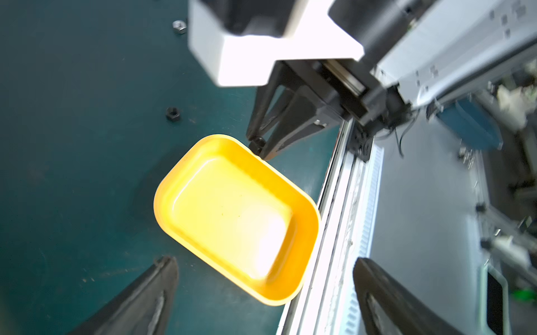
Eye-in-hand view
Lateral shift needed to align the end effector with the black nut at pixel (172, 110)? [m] Should be 0.174 meters left.
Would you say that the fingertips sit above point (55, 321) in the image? Yes.
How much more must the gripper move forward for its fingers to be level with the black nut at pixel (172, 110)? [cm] Roughly 29.2 centimeters ahead of the tips.
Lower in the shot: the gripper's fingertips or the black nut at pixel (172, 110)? In the shot, the gripper's fingertips appear lower than the black nut at pixel (172, 110).
